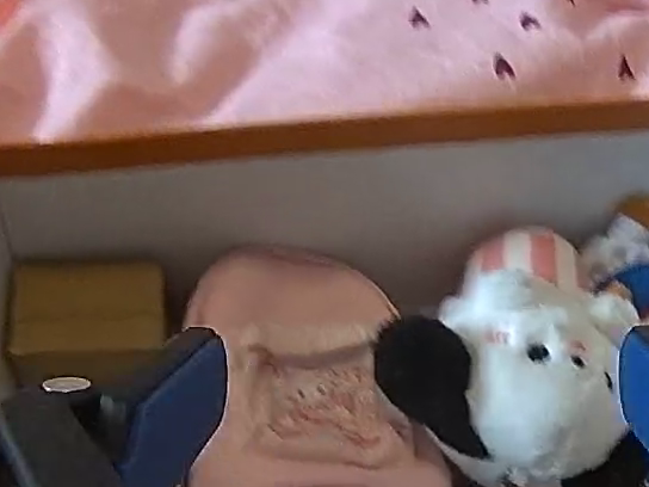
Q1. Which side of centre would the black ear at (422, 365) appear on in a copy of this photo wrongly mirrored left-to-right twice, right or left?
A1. right

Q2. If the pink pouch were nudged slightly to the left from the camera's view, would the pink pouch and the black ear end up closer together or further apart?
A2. further apart

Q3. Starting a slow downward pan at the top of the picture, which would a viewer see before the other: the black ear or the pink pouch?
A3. the black ear

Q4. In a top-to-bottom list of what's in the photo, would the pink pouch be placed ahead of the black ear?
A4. no

